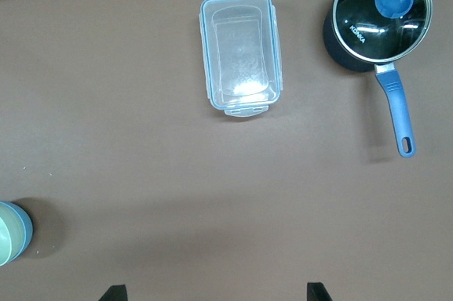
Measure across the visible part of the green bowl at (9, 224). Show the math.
True span: about 11.8 cm
Endpoints: (9, 202), (9, 262)
Apparent span = 262 - 202 = 60 px
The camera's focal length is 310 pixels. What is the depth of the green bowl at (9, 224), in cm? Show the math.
Distance from the camera = focal length * true span / apparent span = 310 * 11.8 / 60 = 61.0 cm
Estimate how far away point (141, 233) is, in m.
0.656
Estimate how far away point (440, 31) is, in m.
0.603
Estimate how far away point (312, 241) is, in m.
0.647
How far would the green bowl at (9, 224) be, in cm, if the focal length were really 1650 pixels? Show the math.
Distance from the camera = focal length * true span / apparent span = 1650 * 11.8 / 60 = 324.5 cm
